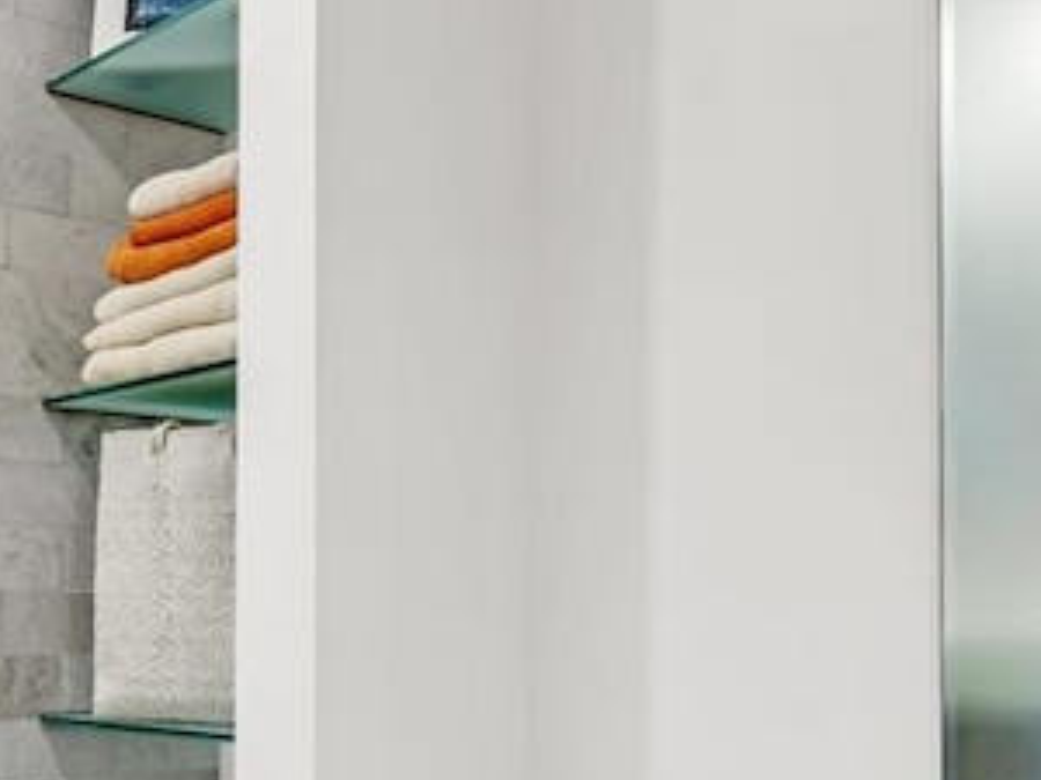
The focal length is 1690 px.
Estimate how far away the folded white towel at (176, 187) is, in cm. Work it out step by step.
Opposite edges: (127, 208), (238, 170)
True size ≈ 13.8 cm
Apparent size = sqrt((238 - 127)^2 + (208 - 170)^2) = 117 px
Depth = focal length * true size / apparent size = 1690 * 13.8 / 117 = 199.3 cm
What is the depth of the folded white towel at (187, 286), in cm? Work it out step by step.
Opposite edges: (93, 322), (236, 282)
True size ≈ 17.5 cm
Apparent size = sqrt((236 - 93)^2 + (322 - 282)^2) = 148 px
Depth = focal length * true size / apparent size = 1690 * 17.5 / 148 = 199.8 cm
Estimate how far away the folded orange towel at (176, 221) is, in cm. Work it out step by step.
Opposite edges: (129, 243), (236, 199)
True size ≈ 13.7 cm
Apparent size = sqrt((236 - 129)^2 + (243 - 199)^2) = 116 px
Depth = focal length * true size / apparent size = 1690 * 13.7 / 116 = 199.6 cm
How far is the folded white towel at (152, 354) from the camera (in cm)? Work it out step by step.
Opposite edges: (80, 372), (236, 342)
True size ≈ 18.6 cm
Apparent size = sqrt((236 - 80)^2 + (372 - 342)^2) = 159 px
Depth = focal length * true size / apparent size = 1690 * 18.6 / 159 = 197.7 cm
